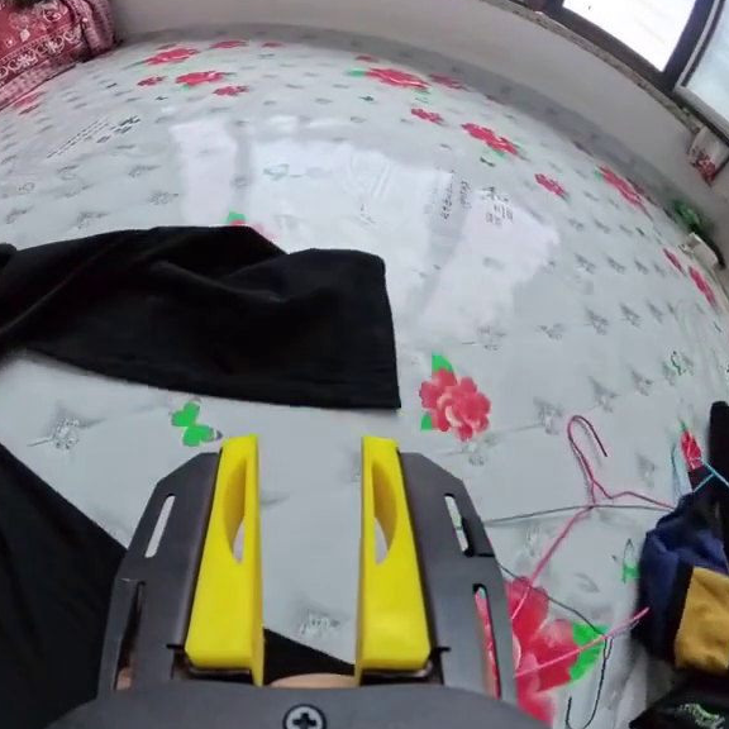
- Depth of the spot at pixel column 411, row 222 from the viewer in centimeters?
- ~56.2 cm.
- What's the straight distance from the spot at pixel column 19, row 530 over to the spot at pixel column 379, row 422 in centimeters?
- ~39.7 cm.
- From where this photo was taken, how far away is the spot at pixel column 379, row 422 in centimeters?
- ~37.0 cm.
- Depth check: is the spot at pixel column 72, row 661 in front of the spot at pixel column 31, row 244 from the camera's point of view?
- Yes.
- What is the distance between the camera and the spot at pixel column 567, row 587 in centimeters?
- ~32.7 cm.
